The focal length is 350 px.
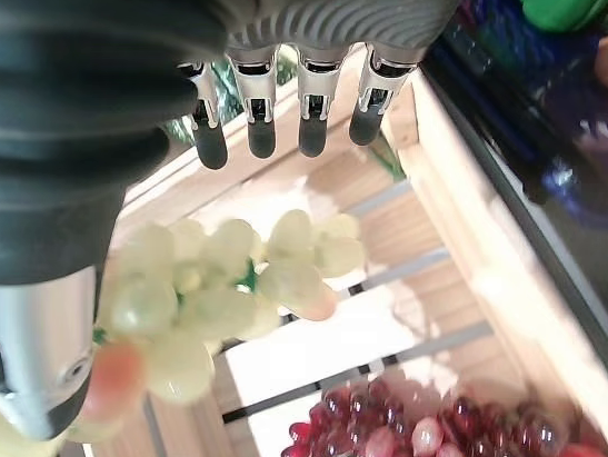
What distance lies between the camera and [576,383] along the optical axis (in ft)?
0.717

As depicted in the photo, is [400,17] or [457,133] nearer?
[400,17]

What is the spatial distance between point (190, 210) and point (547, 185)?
28.1 cm

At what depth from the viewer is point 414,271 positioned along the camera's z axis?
1.081 feet

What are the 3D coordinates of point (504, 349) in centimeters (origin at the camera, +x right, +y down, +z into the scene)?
(16.7, 10.1, 29.9)

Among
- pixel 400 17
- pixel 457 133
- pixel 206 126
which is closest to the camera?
pixel 400 17

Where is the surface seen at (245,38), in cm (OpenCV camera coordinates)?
(-1.3, -4.2, 7.7)

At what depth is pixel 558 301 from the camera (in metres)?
0.193

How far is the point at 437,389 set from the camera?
1.022 ft

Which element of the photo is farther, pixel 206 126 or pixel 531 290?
pixel 531 290

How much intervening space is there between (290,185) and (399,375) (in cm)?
21.2

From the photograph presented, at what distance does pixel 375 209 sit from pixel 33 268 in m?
0.315

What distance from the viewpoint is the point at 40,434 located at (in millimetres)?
76

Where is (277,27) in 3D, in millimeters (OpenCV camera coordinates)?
(-6, -42, 74)

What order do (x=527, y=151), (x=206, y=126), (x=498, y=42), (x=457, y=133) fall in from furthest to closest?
(x=498, y=42) → (x=527, y=151) → (x=457, y=133) → (x=206, y=126)

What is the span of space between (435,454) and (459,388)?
0.221ft

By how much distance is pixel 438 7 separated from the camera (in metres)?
0.075

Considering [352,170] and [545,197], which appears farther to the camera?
[352,170]

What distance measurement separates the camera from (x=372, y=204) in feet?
1.134

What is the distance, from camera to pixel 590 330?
0.187 m

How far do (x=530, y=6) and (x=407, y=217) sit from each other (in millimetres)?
216

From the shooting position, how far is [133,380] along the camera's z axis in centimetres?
11.1

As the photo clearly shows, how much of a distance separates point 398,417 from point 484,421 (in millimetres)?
63
